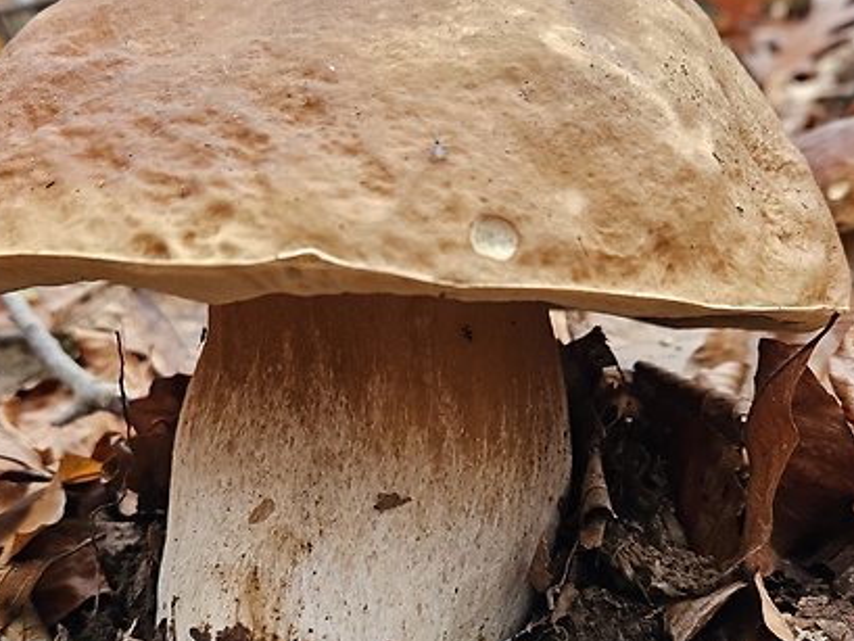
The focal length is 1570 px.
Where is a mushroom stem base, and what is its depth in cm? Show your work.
Position in the image: (364, 481)
Opposite edges: (163, 602), (556, 360)
Span in pixels = √((556 - 163)² + (602 - 360)²) = 462 px
Actual span ≈ 8.4 cm
Distance = focal length · actual span / span in pixels = 1570 · 8.4 / 462 = 28.5 cm
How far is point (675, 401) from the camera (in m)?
0.33
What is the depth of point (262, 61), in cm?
24.1
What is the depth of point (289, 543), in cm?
28.5
